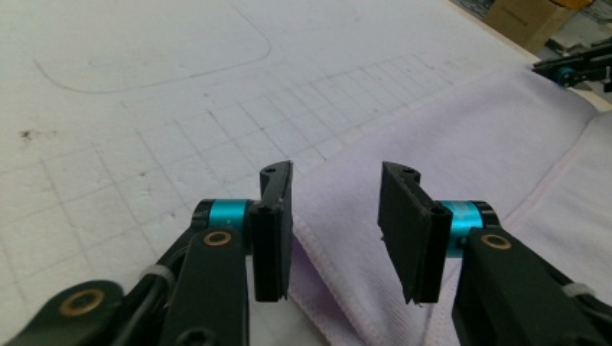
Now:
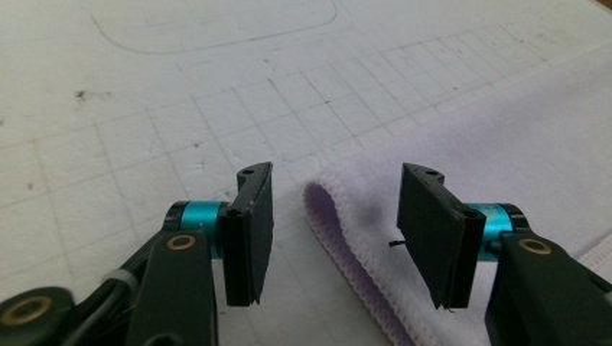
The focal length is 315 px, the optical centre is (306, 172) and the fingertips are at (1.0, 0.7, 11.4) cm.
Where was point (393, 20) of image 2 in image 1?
[321, 53]
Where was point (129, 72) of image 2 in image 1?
[74, 111]
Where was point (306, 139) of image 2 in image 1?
[244, 162]
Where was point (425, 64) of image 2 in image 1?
[349, 91]
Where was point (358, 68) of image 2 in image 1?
[290, 97]
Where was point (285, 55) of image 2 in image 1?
[223, 89]
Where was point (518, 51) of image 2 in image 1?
[429, 76]
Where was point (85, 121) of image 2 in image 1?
[32, 159]
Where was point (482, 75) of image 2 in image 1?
[399, 98]
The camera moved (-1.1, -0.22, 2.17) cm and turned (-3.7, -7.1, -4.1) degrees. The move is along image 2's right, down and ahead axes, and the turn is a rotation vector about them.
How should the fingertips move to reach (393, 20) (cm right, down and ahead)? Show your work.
Match in image 1: (321, 53)
Lens distortion: small
Without the rotation = (321, 53) rotated by (3.7, 7.1, 4.1) degrees = (371, 30)
Parallax in x = 371 − 393 = -22 px
Pixels from centre = 371 − 306 = 65 px
Depth = (focal length × move right − pixels from centre × move ahead) ÷ parallax = (315 × (-1.1) − 65 × 2.17) ÷ (-22) = (-346.5 − 141.05) ÷ (-22) = -487.55 ÷ (-22) = 22.2 cm
Right of the camera ≈ 6.2 cm
Down from the camera ≈ -10.8 cm
Offset = (right, down, depth) − fingertips = (6.2, -10.8, 22.2) − (1.0, 0.7, 11.4) = (5.2, -11.5, 10.8) cm
If I closed now, would that point be between the fingertips? no
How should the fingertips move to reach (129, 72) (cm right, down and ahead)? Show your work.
Match in image 1: (74, 111)
Lens distortion: small
Without the rotation = (74, 111) rotated by (3.7, 7.1, 4.1) degrees = (132, 81)
Parallax in y = 81 − 72 = 9 px, too small to triangulate
Depth ≈ 14.1 cm
Right of the camera = (x − centre x) × depth ÷ focal length = (129 − 306) × 14.1 ÷ 315 = -7.9 cm
Down from the camera = (y − centre y) × depth ÷ focal length = (72 − 172) × 14.1 ÷ 315 = -4.5 cm
Offset = (right, down, depth) − fingertips = (-7.9, -4.5, 14.1) − (1.0, 0.7, 11.4) = (-8.9, -5.2, 2.7) cm
If I closed now, would that point be between the fingertips? no
